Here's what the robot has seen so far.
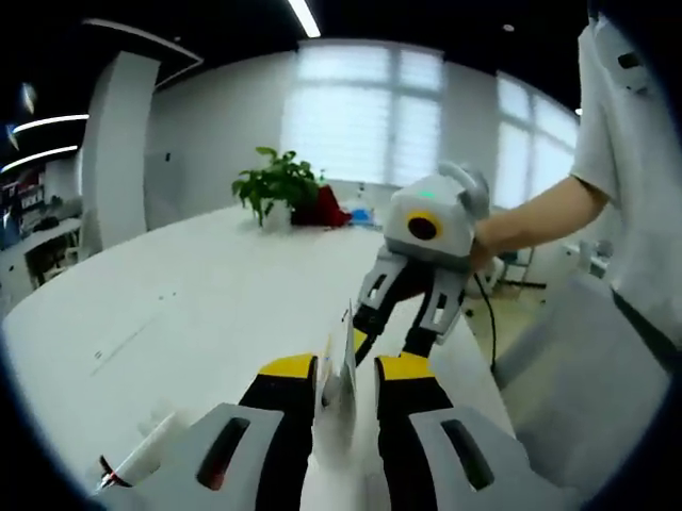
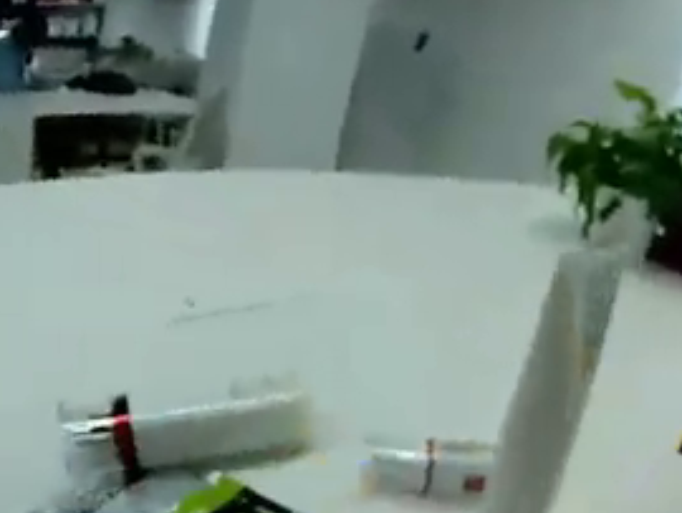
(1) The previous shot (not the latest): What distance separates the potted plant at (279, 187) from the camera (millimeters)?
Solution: Approximately 810 millimetres
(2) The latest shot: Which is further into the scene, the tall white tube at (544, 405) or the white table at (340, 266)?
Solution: The white table
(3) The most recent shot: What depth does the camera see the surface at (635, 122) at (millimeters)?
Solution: Approximately 2331 millimetres
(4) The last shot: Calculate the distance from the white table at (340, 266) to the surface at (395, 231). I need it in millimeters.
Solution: Approximately 211 millimetres
